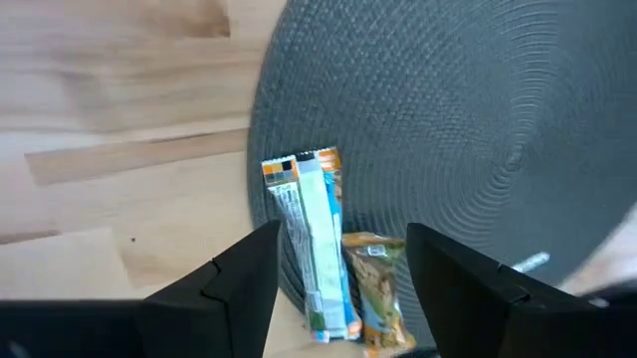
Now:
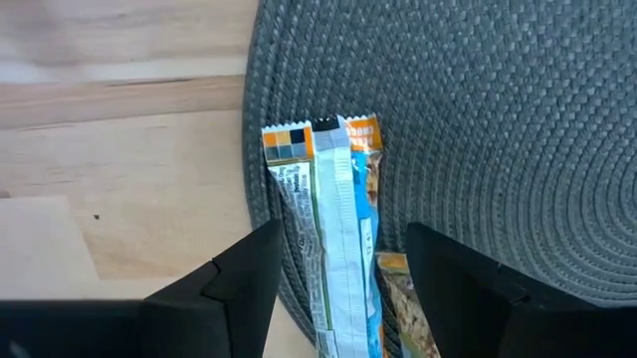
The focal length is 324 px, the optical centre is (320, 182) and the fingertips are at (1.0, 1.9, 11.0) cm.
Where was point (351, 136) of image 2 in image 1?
[321, 162]
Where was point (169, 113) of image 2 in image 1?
[193, 158]
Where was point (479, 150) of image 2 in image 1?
[396, 161]
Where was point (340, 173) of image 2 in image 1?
[318, 186]
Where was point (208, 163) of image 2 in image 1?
[221, 189]
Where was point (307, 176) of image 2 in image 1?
[296, 191]
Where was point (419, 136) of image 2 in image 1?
[360, 157]
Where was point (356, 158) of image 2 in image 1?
[326, 176]
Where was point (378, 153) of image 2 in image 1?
[339, 171]
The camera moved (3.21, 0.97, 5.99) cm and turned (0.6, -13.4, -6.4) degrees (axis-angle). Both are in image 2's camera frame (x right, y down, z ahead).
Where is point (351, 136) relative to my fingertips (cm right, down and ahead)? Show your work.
Match in image 1: (321, 162)
Lens distortion: small
Corrected for the turn = (321, 162) rotated by (-0.6, 13.4, 6.4) degrees = (400, 169)
Disparity in x = 400 - 351 = 49 px
Pixels from centre = 400 - 320 = 80 px
Depth = (focal length * move right - pixels from centre * move ahead) / disparity = (324 * 3.21 - 80 * 5.99) / 49 = (1040.04 - 479.2) / 49 = 560.84 / 49 = 11.4 cm
Right of the camera = (x - centre x) * depth / focal length = (351 - 320) * 11.4 / 324 = 1.1 cm
Down from the camera = (y - centre y) * depth / focal length = (136 - 182) * 11.4 / 324 = -1.6 cm
From the fingertips = (right, down, depth) - fingertips = (1.1, -1.6, 11.4) - (1.0, 1.9, 11.0) = (0.1, -3.5, 0.4) cm
Would closing now pinch that exact spot? no
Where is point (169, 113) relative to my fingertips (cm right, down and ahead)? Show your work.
Match in image 1: (193, 158)
Lens distortion: small
Corrected for the turn = (193, 158) rotated by (-0.6, 13.4, 6.4) degrees = (277, 154)
Disparity in x = 277 - 169 = 108 px
Pixels from centre = 277 - 320 = -43 px
Depth = (focal length * move right - pixels from centre * move ahead) / disparity = (324 * 3.21 - (-43) * 5.99) / 108 = (1040.04 - (-257.57)) / 108 = 1297.61 / 108 = 12.0 cm
Right of the camera = (x - centre x) * depth / focal length = (169 - 320) * 12.0 / 324 = -5.6 cm
Down from the camera = (y - centre y) * depth / focal length = (113 - 182) * 12.0 / 324 = -2.6 cm
From the fingertips = (right, down, depth) - fingertips = (-5.6, -2.6, 12.0) - (1.0, 1.9, 11.0) = (-6.6, -4.5, 1.0) cm
Would closing now pinch that exact spot? no
